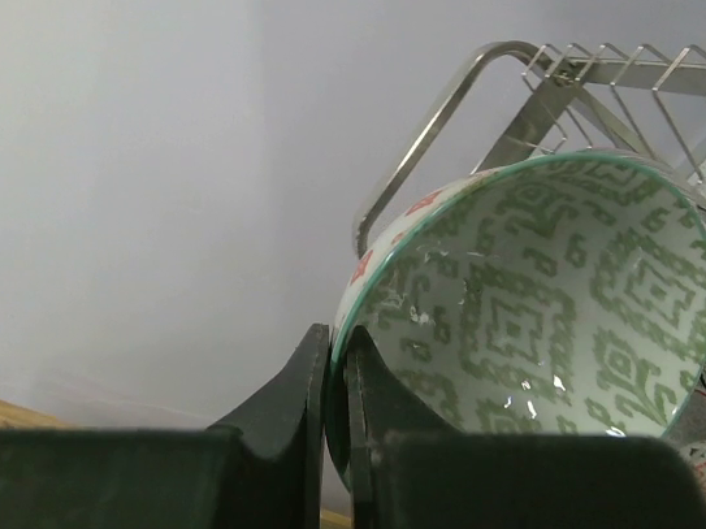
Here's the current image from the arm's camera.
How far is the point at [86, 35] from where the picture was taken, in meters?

I'd say 0.492 meters.

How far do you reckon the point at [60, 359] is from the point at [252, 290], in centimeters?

It's about 25.7 centimeters.

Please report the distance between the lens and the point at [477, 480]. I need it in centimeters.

Close to 3.2 centimeters.

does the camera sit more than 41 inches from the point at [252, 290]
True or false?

false

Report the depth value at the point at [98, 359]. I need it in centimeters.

The camera is 64.2 centimeters from the point at [98, 359].

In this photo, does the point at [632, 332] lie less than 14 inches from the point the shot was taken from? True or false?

true

